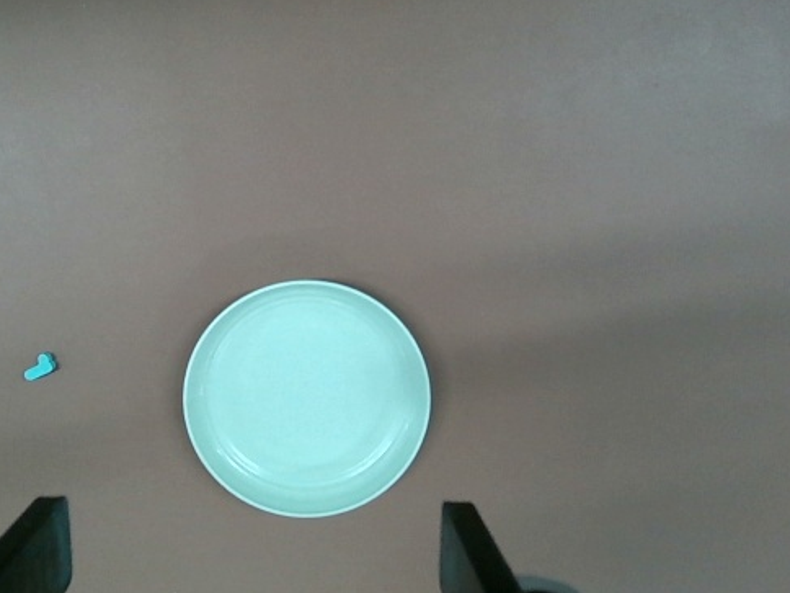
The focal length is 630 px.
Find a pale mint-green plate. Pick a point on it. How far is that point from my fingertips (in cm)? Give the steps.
Where the fingertips would meet: at (261, 515), depth ≈ 16.4 cm
Pale mint-green plate: at (307, 379), depth ≈ 52.4 cm
Forward = object depth - fingertip depth = 52.4 - 16.4 = 36.0 cm
Right of the fingertips ≈ 1.5 cm
Down from the fingertips ≈ 1.9 cm
Distance = √(forward² + right² + down²) = √(36.0² + 1.5² + 1.9²) = 36.1 cm
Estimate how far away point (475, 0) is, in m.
0.482
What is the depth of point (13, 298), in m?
0.521
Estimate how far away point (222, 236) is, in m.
0.511
